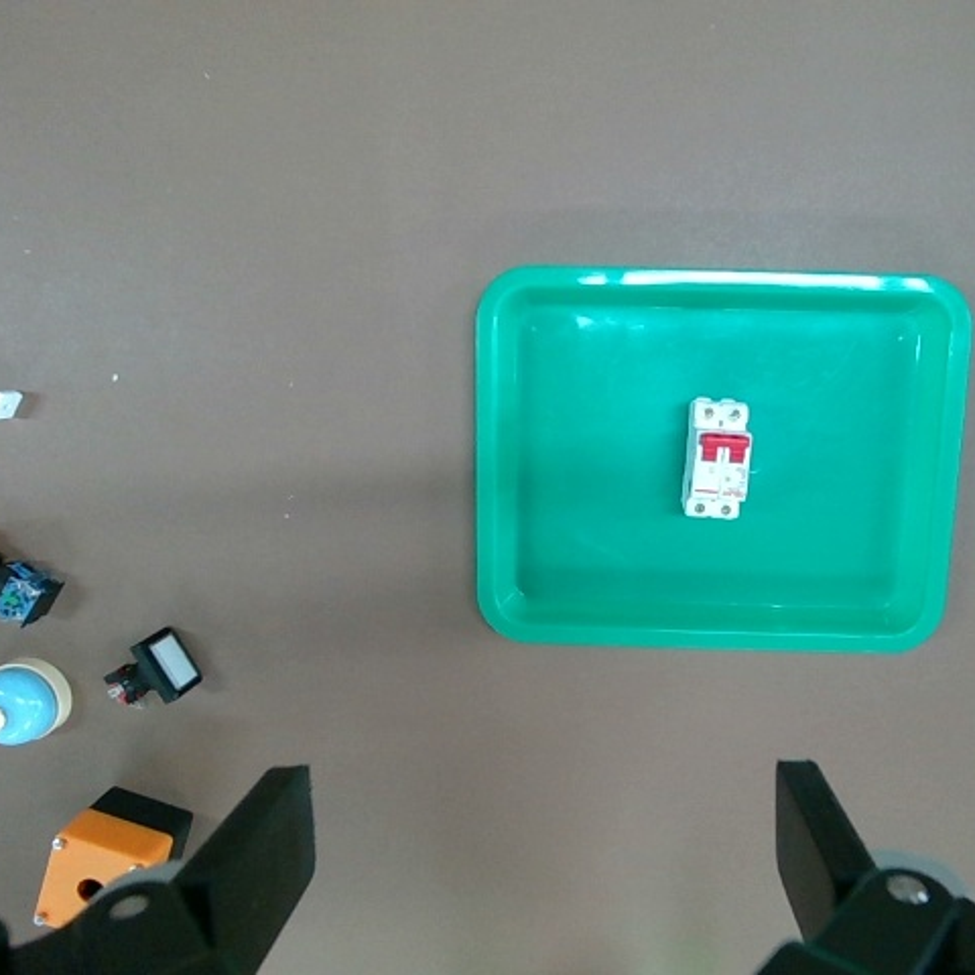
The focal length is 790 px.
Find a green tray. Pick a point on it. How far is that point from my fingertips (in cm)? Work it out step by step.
Where the fingertips would meet: pixel (544, 777), depth ≈ 16.4 cm
Green tray: pixel (510, 569), depth ≈ 57.1 cm
Forward = object depth - fingertip depth = 57.1 - 16.4 = 40.7 cm
Right of the fingertips ≈ -5.1 cm
Down from the fingertips ≈ -0.3 cm
Straight-line distance = √(forward² + right² + down²) = √(40.7² + (-5.1)² + (-0.3)²) = 41.0 cm
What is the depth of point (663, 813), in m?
0.613
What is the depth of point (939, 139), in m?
0.522
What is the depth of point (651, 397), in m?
0.559
